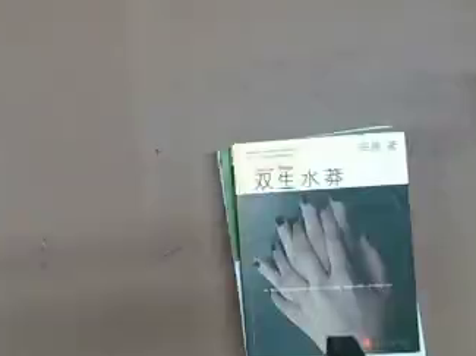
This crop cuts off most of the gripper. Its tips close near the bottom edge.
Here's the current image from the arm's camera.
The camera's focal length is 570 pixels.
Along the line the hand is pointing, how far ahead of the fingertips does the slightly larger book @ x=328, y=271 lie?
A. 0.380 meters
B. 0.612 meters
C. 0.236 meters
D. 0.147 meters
A
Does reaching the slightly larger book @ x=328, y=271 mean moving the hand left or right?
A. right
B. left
A
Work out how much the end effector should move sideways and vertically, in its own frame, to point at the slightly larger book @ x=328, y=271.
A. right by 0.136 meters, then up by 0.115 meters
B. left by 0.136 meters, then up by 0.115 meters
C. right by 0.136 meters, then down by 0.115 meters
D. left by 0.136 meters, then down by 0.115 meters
C
